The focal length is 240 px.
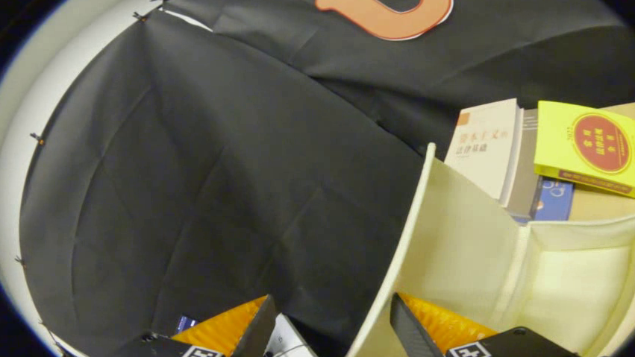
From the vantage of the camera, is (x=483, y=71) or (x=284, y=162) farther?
(x=284, y=162)

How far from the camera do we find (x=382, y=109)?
75.2cm

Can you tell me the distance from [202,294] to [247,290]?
158 mm

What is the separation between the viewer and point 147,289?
54.7 cm

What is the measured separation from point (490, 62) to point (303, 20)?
1.716 ft

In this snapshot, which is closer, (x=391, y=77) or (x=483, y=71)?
(x=483, y=71)

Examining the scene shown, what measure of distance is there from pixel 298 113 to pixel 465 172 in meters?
0.515

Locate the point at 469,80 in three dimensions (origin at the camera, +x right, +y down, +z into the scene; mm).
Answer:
(382, -302, 478)

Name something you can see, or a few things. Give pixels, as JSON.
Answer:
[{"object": "storage box", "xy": [494, 253]}]

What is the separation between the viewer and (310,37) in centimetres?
60.4

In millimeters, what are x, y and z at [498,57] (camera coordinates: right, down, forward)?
(410, -340, 368)

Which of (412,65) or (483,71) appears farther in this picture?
(412,65)

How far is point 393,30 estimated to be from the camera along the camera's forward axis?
468 millimetres

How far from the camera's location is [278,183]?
2.377 ft

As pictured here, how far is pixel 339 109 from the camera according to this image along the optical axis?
739 mm

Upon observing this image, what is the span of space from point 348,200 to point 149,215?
2.109ft

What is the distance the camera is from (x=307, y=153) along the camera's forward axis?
0.732m

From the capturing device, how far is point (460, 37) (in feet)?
1.270
